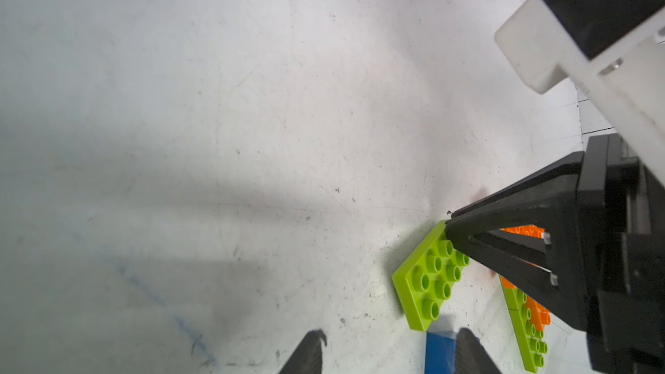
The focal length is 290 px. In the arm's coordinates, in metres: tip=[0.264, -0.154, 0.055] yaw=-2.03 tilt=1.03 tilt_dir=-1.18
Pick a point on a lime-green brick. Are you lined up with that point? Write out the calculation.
Lime-green brick: at (428, 273)
Spot straight below the gripper: (304, 320)
Gap right in the image ≈ 0.068 m
Gap up in the image ≈ 0.015 m
Image right, in the arm's axes = (cos(yaw), sin(yaw)) = (cos(-2.03), sin(-2.03)) = (-0.443, -0.896)
Image up, in the arm's axes = (-sin(yaw), cos(yaw)) = (0.896, -0.443)
Move = gap right × image right + gap up × image up = 0.068 × (-0.443, -0.896) + 0.015 × (0.896, -0.443) = (-0.017, -0.068) m
New position = tip + move = (0.264, -0.154) + (-0.017, -0.068) = (0.247, -0.222) m
Length of the move = √((-0.017)² + (-0.068)²) = 0.070 m
Lined up (within 0.02 m)? 0.070 ≥ 0.02, so no
